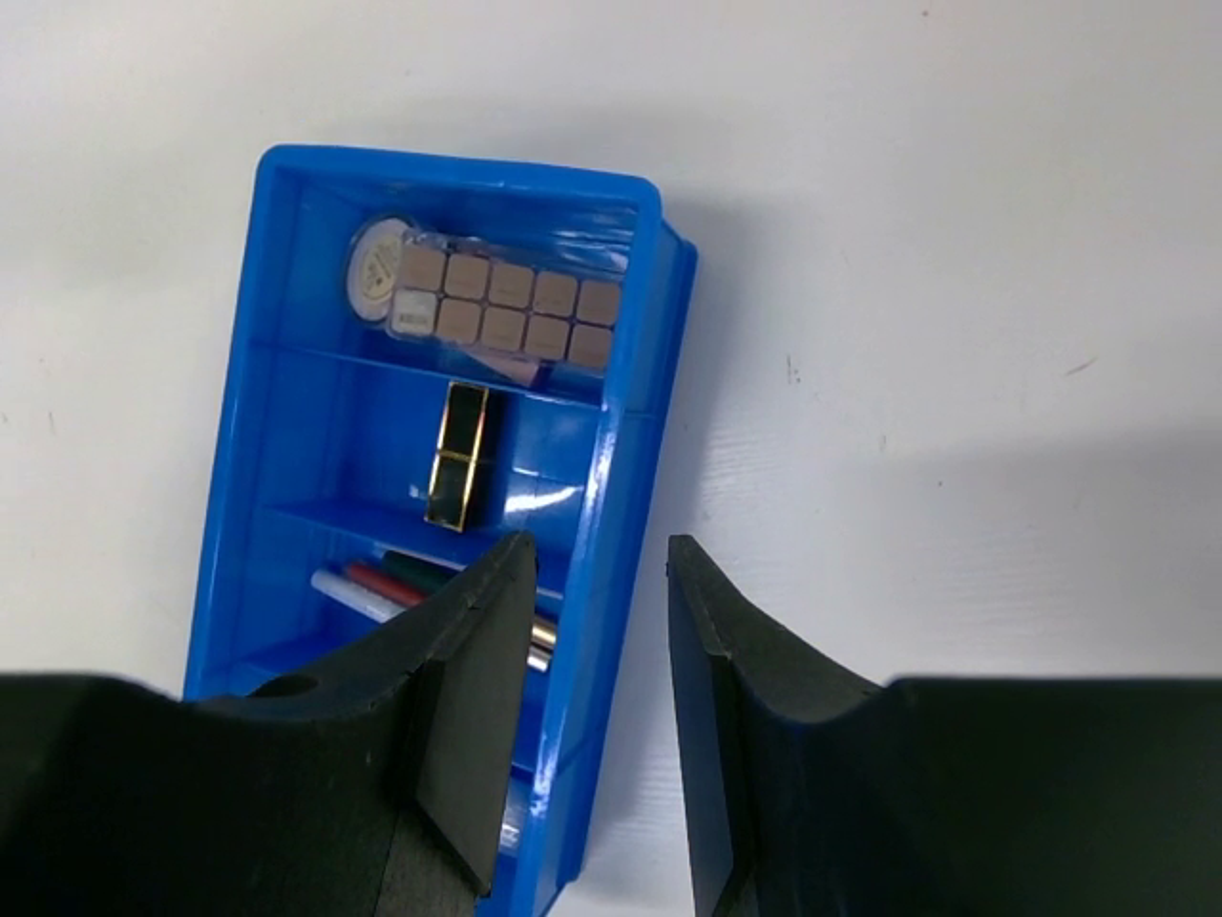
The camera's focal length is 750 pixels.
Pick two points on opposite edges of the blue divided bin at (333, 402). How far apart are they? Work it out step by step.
Physical size ≈ 20.4 cm
Edges: (211, 495), (636, 558)
Size in pixels = √((636 − 211)² + (558 − 495)²) = 430 px
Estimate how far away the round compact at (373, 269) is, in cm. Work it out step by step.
Physical size ≈ 5.1 cm
Edges: (362, 317), (385, 219)
Size in pixels = √((385 − 362)² + (317 − 219)²) = 101 px
Distance = focal length × physical size / size in pixels = 750 × 5.1 / 101 = 37.9 cm
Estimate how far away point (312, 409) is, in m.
0.393
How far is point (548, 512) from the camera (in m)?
0.387
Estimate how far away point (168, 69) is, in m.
0.469
